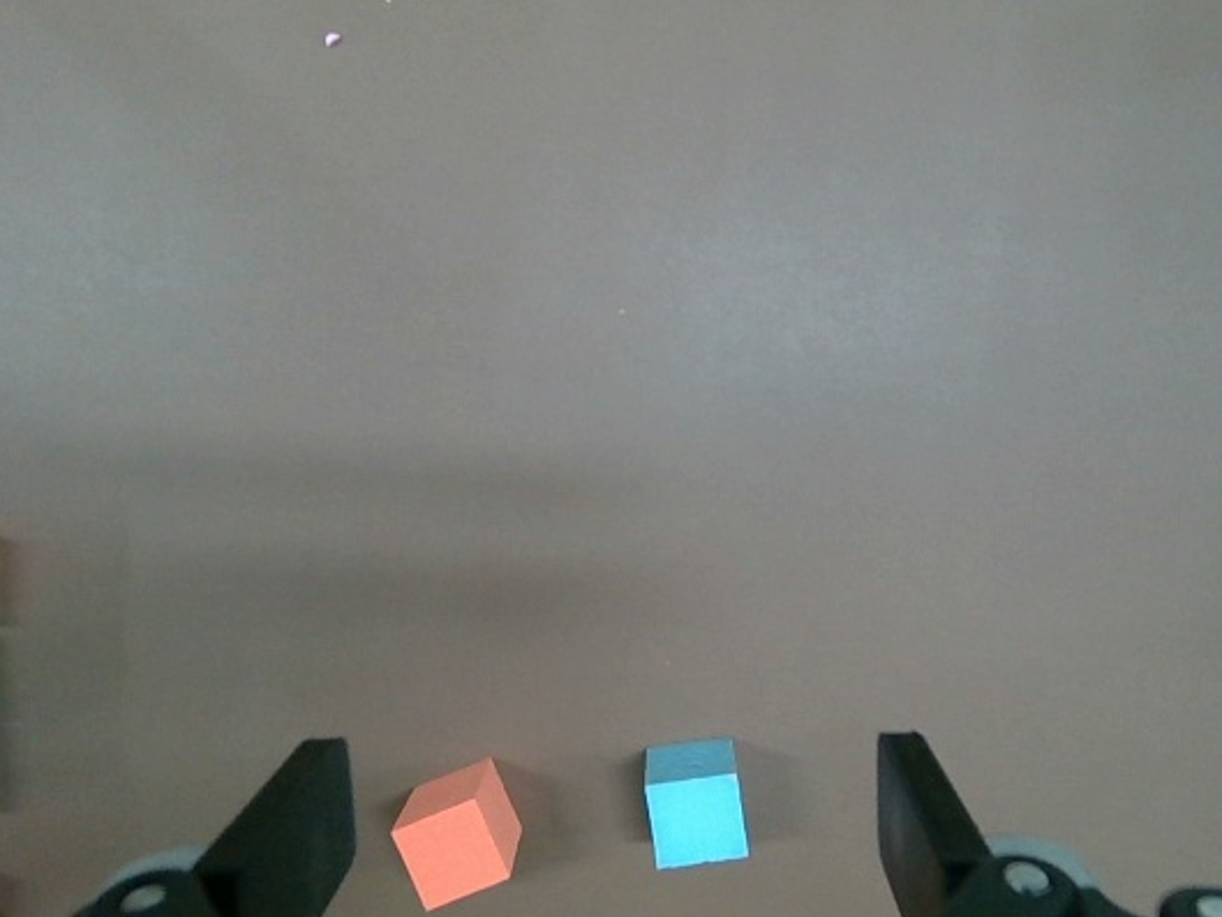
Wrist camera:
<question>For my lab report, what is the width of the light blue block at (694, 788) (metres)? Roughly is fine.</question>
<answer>~0.06 metres.</answer>
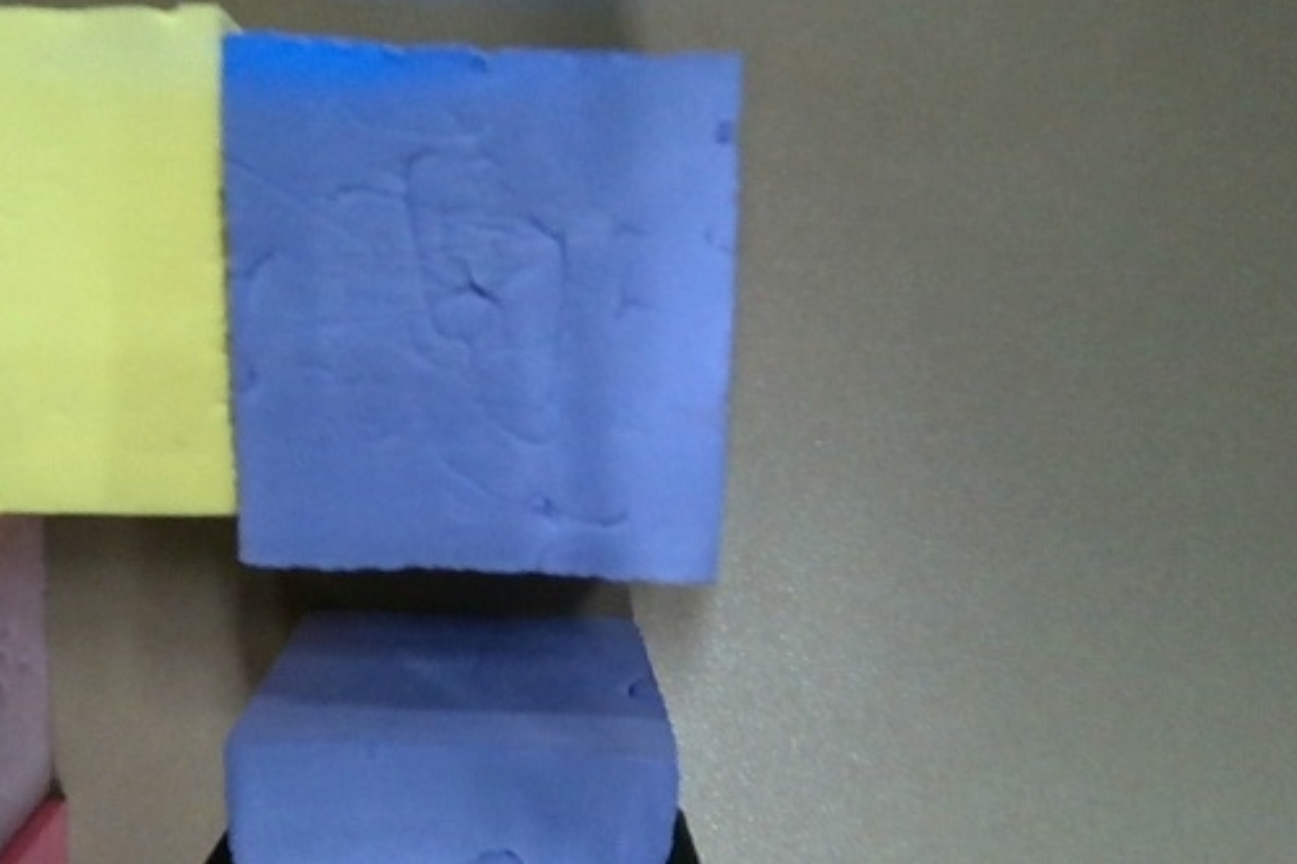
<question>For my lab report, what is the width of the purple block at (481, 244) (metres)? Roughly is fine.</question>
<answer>~0.06 metres.</answer>
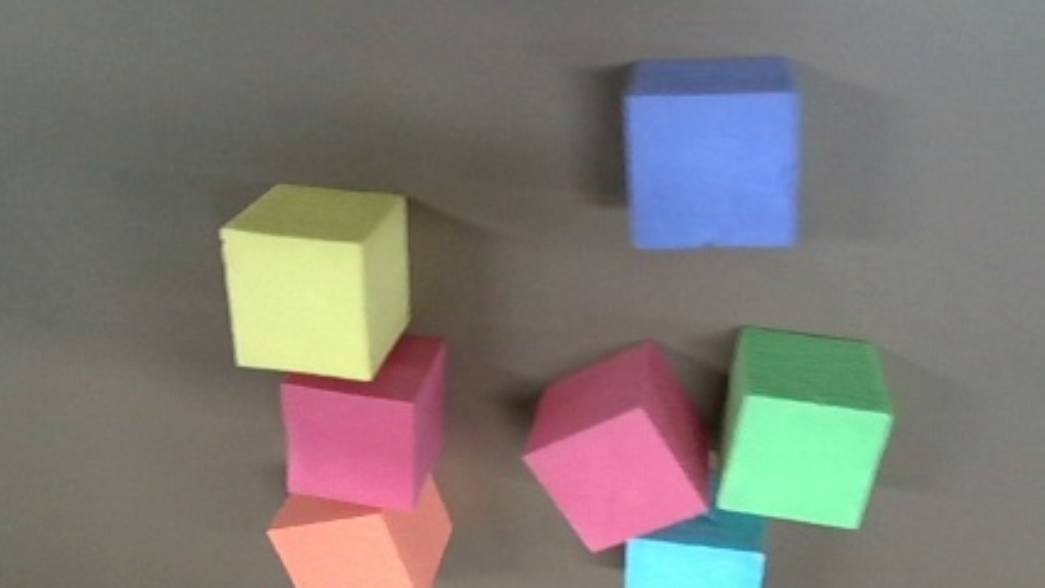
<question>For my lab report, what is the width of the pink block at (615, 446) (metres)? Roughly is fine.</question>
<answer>~0.08 metres.</answer>
